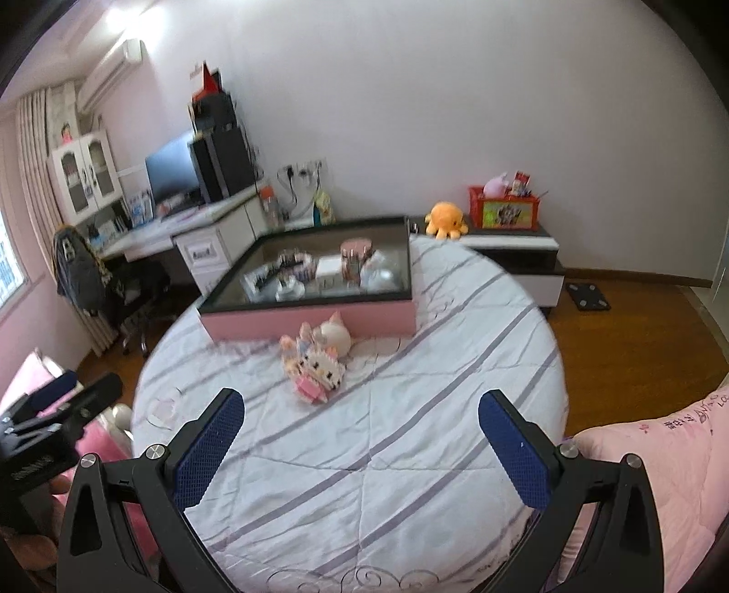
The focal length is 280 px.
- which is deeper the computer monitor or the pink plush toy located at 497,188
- the computer monitor
